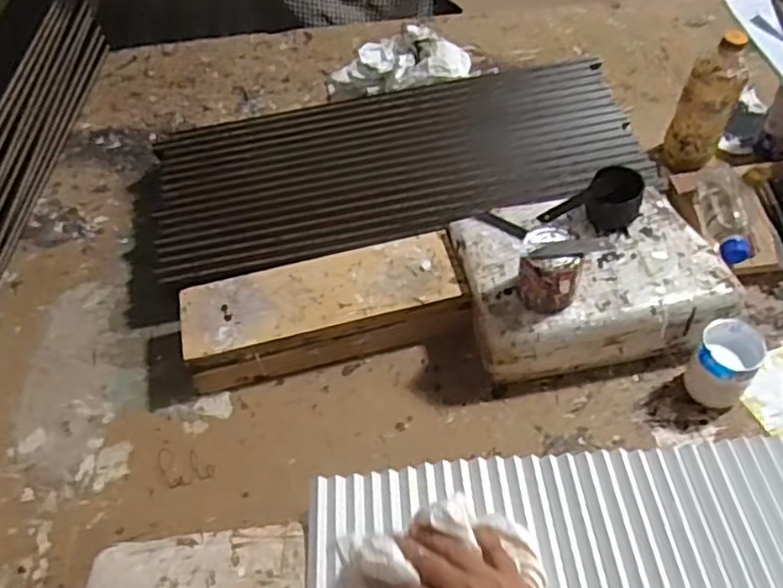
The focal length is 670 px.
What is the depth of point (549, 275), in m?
0.67
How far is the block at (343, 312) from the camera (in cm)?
80.4
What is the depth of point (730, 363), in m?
0.69
